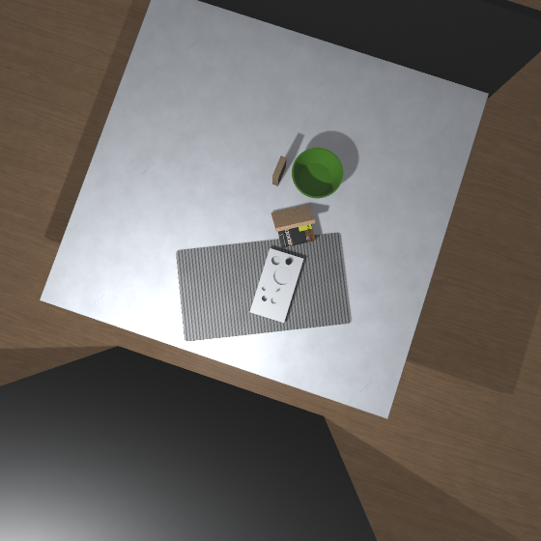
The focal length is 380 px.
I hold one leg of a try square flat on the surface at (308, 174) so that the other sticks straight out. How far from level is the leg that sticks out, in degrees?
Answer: 90 degrees
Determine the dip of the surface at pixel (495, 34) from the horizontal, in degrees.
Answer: 90 degrees
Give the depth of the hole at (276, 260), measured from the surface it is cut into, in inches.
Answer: 0.5 inches
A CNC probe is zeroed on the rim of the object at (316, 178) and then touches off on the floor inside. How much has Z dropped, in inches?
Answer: 2.3 inches
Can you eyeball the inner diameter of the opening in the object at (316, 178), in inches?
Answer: 5.3 inches
